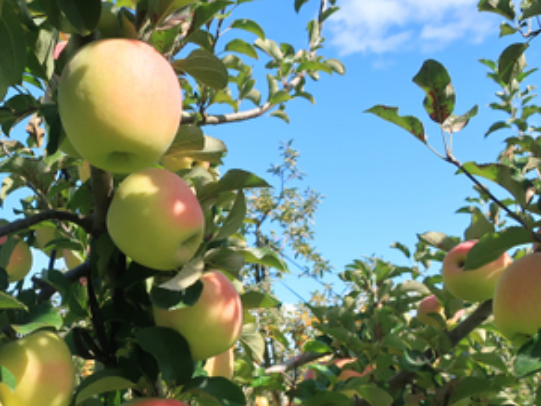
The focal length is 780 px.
Input: Checking: how far is the yellow-green apple near (119, 104) from my camera right now? (in m)
Output: 0.481 m.
Input: width of the yellow-green apple near (119, 104)? (in m)
Output: 0.084 m.
